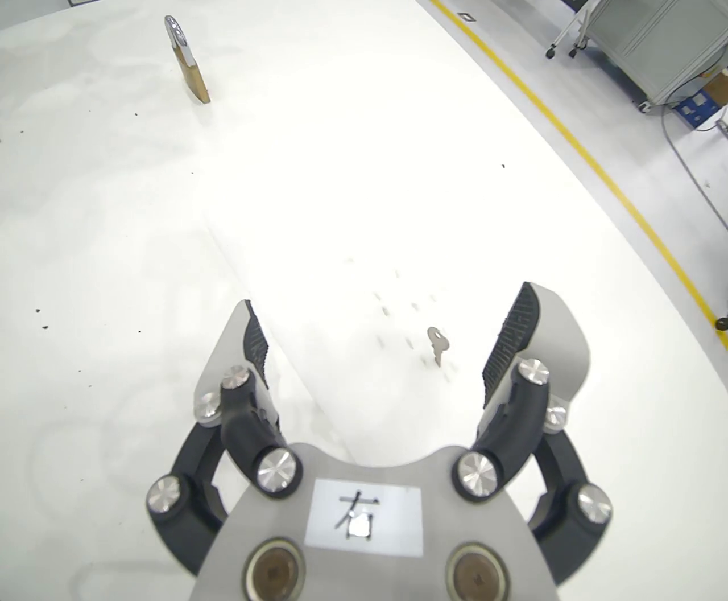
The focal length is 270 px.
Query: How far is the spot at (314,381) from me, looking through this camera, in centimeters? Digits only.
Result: 18.0
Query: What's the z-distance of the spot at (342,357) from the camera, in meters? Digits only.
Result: 0.188
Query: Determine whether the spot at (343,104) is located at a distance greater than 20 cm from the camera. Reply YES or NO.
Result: YES.
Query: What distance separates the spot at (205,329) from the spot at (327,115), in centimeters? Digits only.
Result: 22.2
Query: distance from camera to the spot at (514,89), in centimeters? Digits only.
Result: 163.0
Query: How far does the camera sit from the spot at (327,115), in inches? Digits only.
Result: 10.3
